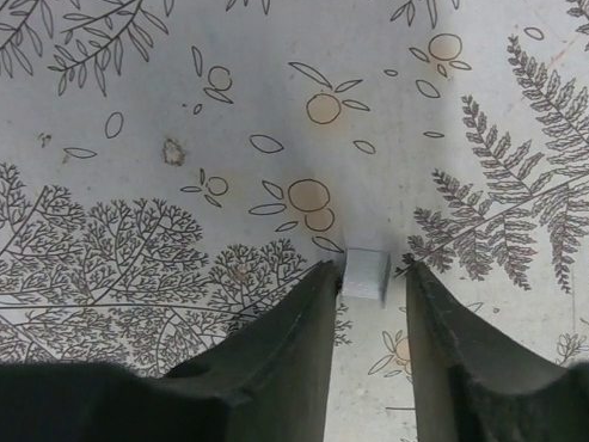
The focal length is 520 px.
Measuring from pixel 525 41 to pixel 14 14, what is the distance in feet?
0.40

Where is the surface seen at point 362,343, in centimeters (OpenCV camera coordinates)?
(2.2, 3.8, 16.0)

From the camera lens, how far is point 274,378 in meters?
0.07

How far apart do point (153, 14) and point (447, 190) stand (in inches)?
3.37

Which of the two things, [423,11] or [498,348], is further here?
[423,11]

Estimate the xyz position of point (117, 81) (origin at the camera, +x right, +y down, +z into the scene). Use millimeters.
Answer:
(-43, -34, 135)

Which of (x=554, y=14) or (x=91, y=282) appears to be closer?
(x=554, y=14)

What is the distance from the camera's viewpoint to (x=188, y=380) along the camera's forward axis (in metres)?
0.07

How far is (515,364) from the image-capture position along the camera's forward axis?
0.239 feet

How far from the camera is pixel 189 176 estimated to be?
143 mm

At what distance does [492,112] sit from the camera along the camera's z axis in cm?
12.8

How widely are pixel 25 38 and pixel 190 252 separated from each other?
0.216 ft

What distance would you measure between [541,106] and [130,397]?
0.12 meters

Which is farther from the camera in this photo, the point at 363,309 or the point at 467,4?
the point at 363,309

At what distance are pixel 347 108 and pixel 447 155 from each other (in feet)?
0.10

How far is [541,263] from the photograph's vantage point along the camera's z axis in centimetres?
14.4

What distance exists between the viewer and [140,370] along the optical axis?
0.564 ft

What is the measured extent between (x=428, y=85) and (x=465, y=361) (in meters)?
0.08

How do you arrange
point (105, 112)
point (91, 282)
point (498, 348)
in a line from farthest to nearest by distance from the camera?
point (91, 282) → point (105, 112) → point (498, 348)

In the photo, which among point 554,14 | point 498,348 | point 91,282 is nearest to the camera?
point 498,348

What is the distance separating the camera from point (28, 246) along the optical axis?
0.16 metres

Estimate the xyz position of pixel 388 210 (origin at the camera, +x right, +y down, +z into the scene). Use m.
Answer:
(0.026, -0.003, 0.141)

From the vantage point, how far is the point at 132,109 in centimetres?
13.7
